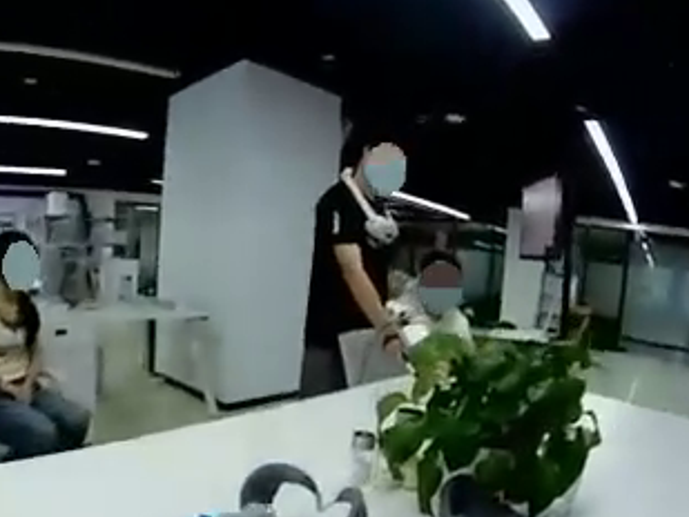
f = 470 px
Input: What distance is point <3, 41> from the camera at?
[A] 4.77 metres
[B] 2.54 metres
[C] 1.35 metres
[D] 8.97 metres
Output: B
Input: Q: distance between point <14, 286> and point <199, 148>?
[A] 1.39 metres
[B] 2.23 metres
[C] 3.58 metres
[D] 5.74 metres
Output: B
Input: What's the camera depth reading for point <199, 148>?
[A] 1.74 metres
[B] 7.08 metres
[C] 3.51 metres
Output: C
